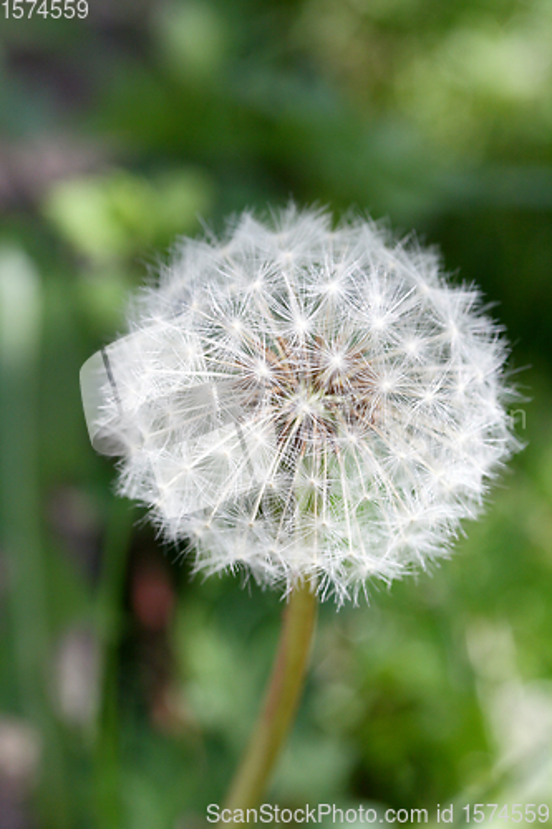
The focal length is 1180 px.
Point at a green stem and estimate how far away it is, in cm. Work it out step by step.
Position in the image: (277, 700)
Edge pixels: (244, 808), (312, 586)
Apparent span = sqrt((312 - 244)**2 + (808 - 586)**2) = 232 px
Real span ~ 2.6 cm
Distance = focal length * real span / apparent span = 1180 * 2.6 / 232 = 13.2 cm
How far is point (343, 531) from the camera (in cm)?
12.7
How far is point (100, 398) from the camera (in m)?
0.14
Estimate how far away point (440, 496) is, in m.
0.13
